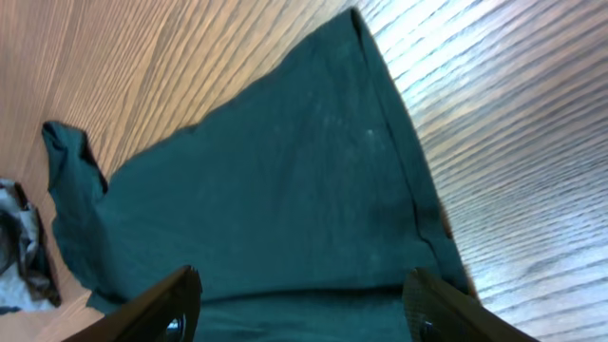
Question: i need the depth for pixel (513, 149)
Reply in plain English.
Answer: Approximately 165 millimeters.

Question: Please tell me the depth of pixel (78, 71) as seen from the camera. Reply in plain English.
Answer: Roughly 334 millimeters from the viewpoint.

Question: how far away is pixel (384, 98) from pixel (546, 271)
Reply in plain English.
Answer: I get 137 millimeters.

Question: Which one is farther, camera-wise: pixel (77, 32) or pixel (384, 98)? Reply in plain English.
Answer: It's pixel (77, 32).

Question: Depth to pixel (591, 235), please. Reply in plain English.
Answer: It's about 160 millimeters away.

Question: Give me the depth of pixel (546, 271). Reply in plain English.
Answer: I'd estimate 176 millimeters.

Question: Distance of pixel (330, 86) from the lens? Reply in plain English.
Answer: I'd estimate 203 millimeters.

